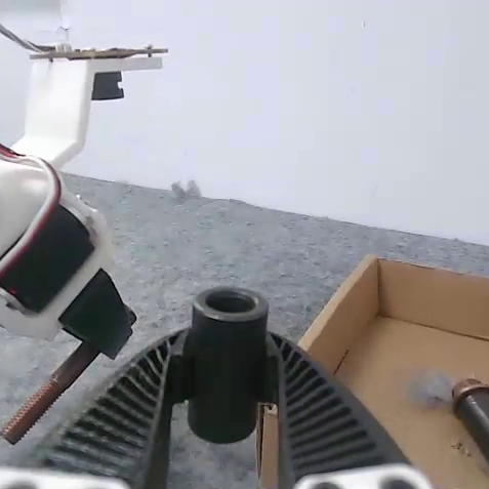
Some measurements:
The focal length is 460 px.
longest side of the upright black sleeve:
38 mm
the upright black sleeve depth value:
108 mm
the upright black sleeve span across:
19 mm
